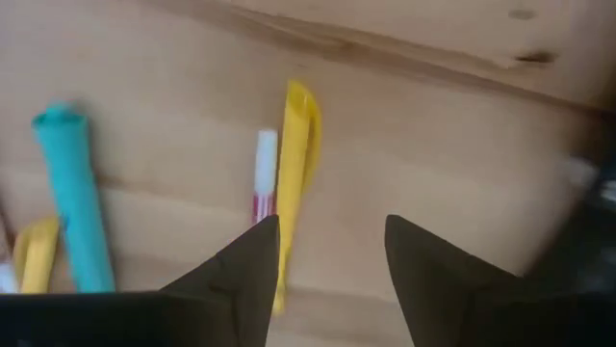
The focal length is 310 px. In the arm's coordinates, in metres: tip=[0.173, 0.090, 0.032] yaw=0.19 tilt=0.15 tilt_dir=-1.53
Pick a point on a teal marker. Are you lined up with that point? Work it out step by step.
Teal marker: pixel (73, 193)
Where the gripper would land: (330, 168)
Error right in the image ≈ -0.115 m
Error up in the image ≈ -0.006 m
Image right, in the arm's axes = (cos(yaw), sin(yaw)) = (cos(0.19), sin(0.19)) = (0.982, 0.189)
Image up, in the arm's axes = (-sin(yaw), cos(yaw)) = (-0.189, 0.982)
Move = error right × image right + error up × image up = -0.115 × (0.982, 0.189) + (-0.006) × (-0.189, 0.982) = (-0.112, -0.028) m
Goal = tip + move = (0.173, 0.090) + (-0.112, -0.028) = (0.061, 0.062) m
Distance to move = √((-0.112)² + (-0.028)²) = 0.115 m
Lined up (within 0.02 m)? 0.115 ≥ 0.02, so no
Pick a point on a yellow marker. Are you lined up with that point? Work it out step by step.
Yellow marker: pixel (295, 165)
Where the gripper would land: (330, 168)
Error right in the image ≈ -0.015 m
Error up in the image ≈ 0.005 m
Image right, in the arm's axes = (cos(yaw), sin(yaw)) = (cos(0.19), sin(0.19)) = (0.982, 0.189)
Image up, in the arm's axes = (-sin(yaw), cos(yaw)) = (-0.189, 0.982)
Move = error right × image right + error up × image up = -0.015 × (0.982, 0.189) + 0.005 × (-0.189, 0.982) = (-0.016, 0.002) m
Goal = tip + move = (0.173, 0.090) + (-0.016, 0.002) = (0.157, 0.092) m
Distance to move = √((-0.016)² + 0.002²) = 0.016 m
Lined up (within 0.02 m)? 0.016 < 0.02, so yes
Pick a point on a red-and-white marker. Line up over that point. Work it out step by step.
Red-and-white marker: pixel (264, 173)
Where the gripper would land: (330, 168)
Error right in the image ≈ -0.031 m
Error up in the image ≈ -0.002 m
Image right, in the arm's axes = (cos(yaw), sin(yaw)) = (cos(0.19), sin(0.19)) = (0.982, 0.189)
Image up, in the arm's axes = (-sin(yaw), cos(yaw)) = (-0.189, 0.982)
Move = error right × image right + error up × image up = -0.031 × (0.982, 0.189) + (-0.002) × (-0.189, 0.982) = (-0.030, -0.008) m
Goal = tip + move = (0.173, 0.090) + (-0.030, -0.008) = (0.143, 0.082) m
Distance to move = √((-0.030)² + (-0.008)²) = 0.031 m
Lined up before the move (within 0.02 m)? 0.031 ≥ 0.02, so no
